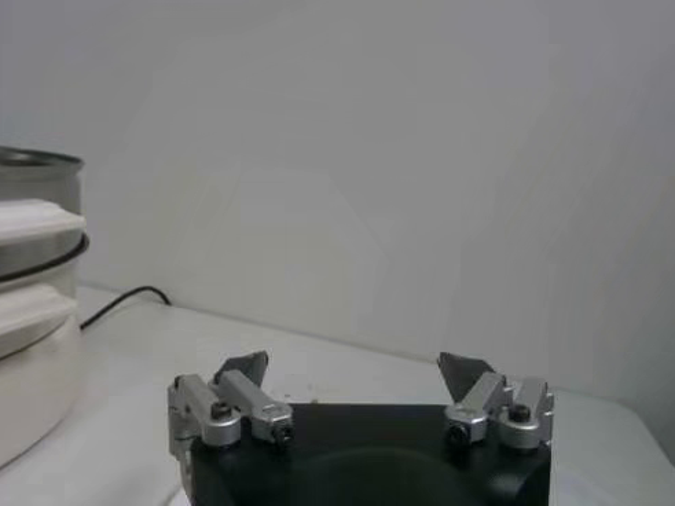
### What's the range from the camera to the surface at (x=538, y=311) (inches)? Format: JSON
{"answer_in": 20.4}

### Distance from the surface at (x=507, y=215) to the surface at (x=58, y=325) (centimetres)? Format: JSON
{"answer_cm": 45.4}

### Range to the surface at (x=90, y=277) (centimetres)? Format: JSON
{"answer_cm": 71.8}

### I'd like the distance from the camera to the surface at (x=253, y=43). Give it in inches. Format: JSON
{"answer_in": 22.2}

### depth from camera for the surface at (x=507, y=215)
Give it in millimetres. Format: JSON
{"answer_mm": 508}

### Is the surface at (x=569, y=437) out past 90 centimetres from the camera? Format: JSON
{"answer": false}

